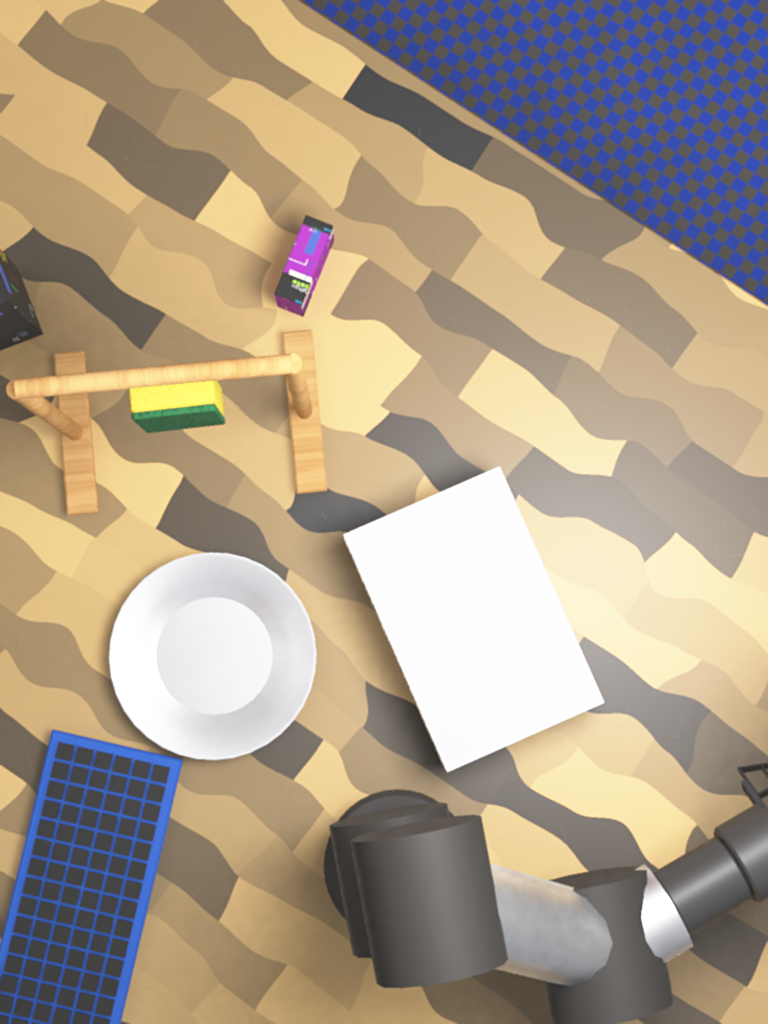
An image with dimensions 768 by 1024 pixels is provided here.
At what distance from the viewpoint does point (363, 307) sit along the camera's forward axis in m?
1.984

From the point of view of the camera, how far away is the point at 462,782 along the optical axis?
1.953m

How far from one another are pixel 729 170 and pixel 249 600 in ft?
3.647

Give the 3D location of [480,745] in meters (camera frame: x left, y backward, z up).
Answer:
(-0.090, -1.870, -0.218)

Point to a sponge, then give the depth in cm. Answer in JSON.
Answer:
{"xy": [177, 406], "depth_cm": 164.0}

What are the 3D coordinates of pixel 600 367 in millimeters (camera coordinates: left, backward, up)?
(-215, -1982, 143)

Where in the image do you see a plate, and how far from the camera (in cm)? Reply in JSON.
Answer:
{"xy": [212, 656], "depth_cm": 195.5}

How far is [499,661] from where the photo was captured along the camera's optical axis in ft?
6.153

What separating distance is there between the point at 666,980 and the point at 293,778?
16.48 inches

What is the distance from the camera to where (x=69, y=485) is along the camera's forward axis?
1.957 metres

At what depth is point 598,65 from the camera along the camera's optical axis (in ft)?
8.926

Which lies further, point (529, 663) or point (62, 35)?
point (62, 35)

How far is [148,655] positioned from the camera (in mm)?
1952

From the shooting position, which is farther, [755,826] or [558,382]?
[558,382]

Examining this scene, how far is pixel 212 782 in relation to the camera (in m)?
1.951

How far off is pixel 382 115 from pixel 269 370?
18.64 inches

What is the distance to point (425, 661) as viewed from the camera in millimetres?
1875

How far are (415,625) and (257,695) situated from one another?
0.610 ft
